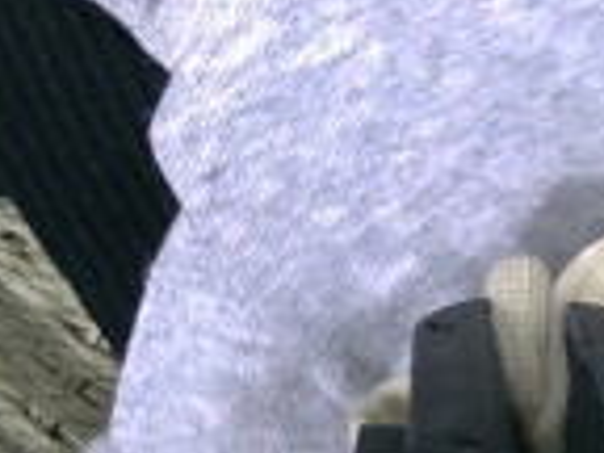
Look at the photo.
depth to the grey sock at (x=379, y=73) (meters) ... 0.123
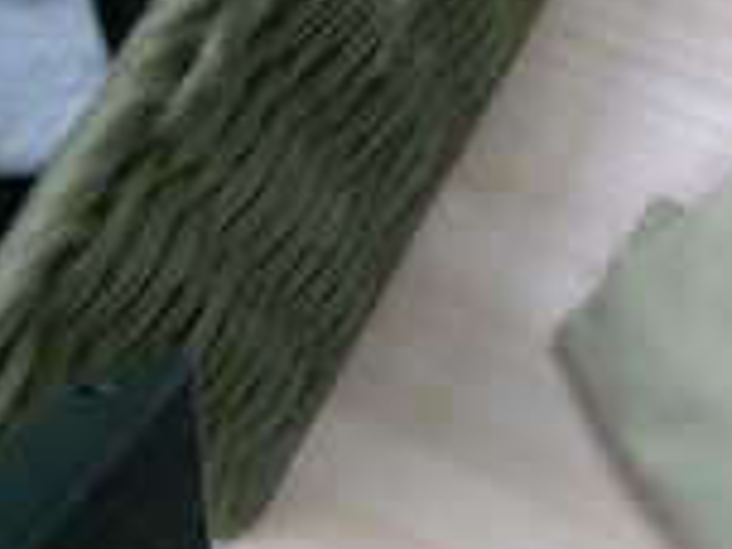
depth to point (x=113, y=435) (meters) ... 0.081
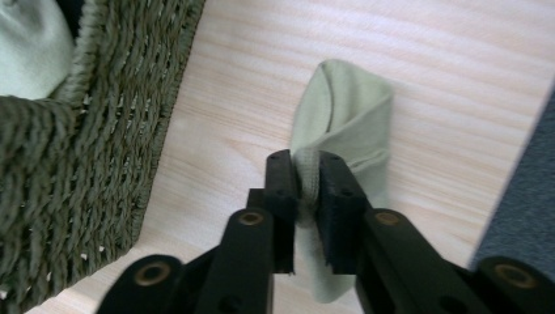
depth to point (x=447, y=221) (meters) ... 0.146
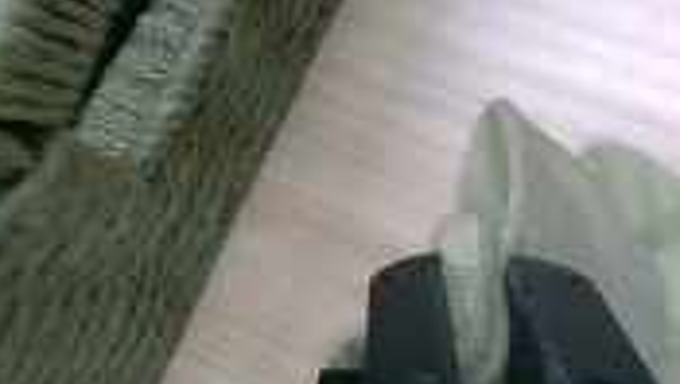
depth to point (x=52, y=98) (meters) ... 0.118
